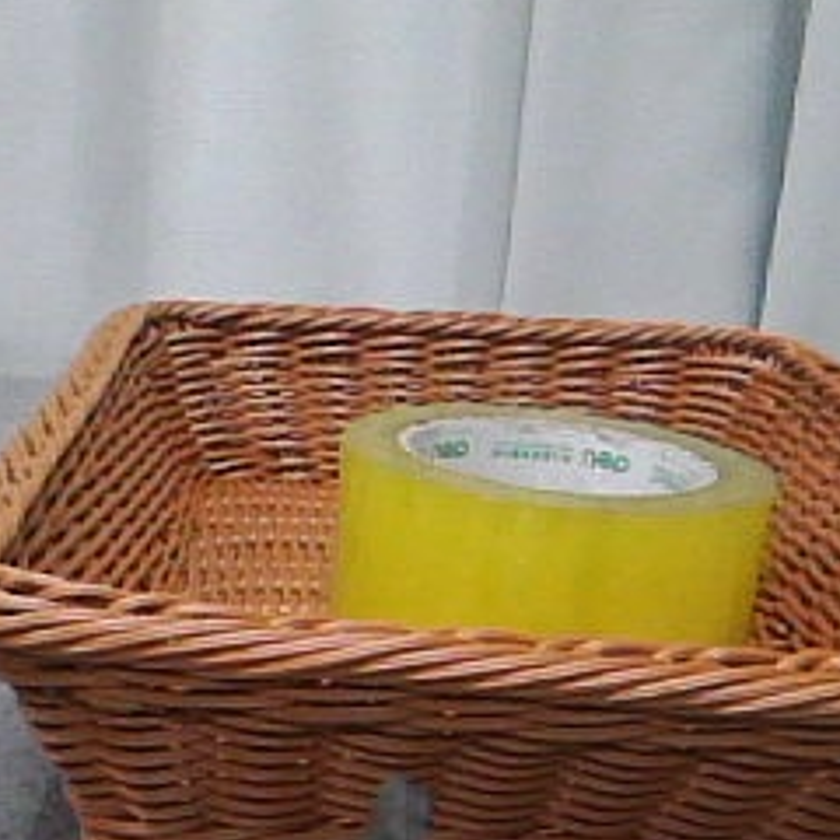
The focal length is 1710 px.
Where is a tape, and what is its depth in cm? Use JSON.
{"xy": [558, 516], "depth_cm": 39.0}
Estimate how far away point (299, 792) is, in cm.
31.7
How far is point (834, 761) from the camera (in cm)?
30.3
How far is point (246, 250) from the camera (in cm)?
76.6
